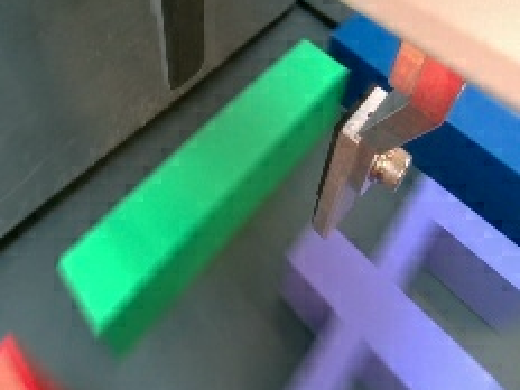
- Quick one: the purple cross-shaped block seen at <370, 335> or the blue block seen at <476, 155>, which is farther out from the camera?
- the blue block
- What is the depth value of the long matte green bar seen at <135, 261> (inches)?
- approx. 6.8 in
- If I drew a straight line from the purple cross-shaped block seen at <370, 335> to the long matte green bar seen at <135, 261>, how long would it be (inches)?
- approx. 4.5 in
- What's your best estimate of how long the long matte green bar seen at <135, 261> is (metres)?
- approx. 0.198 m
